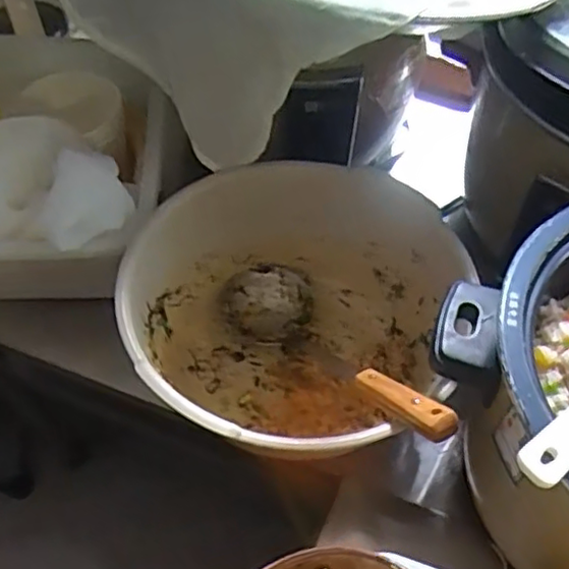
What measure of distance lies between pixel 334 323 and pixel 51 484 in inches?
39.23

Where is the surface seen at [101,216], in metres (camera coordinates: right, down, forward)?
(-0.172, -0.061, 0.654)

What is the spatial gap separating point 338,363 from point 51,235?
1.023ft

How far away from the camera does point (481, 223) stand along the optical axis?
0.860 metres

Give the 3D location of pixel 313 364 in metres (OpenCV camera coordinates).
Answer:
(0.031, 0.088, 0.710)

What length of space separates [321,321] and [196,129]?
9.48 inches

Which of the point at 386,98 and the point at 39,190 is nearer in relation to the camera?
the point at 39,190

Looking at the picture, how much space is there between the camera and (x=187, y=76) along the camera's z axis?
2.206ft

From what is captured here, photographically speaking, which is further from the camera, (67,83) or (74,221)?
(67,83)

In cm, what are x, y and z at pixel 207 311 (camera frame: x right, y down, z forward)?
(-8.4, 3.3, 73.6)

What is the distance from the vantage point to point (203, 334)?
2.393ft

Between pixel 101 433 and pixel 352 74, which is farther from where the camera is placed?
pixel 101 433

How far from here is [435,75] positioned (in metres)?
0.936

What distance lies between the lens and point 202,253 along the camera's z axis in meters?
0.728

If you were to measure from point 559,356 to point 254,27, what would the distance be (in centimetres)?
36.7

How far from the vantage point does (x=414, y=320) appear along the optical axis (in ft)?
2.300

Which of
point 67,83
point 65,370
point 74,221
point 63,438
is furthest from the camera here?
point 63,438

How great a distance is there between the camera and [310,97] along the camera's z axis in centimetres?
70.0

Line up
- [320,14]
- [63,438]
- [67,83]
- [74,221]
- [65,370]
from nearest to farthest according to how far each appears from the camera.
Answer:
[320,14], [74,221], [65,370], [67,83], [63,438]

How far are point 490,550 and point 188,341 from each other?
374mm

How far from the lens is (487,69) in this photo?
731 mm

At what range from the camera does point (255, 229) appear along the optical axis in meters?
0.741

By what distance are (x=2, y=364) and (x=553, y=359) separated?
0.889 metres
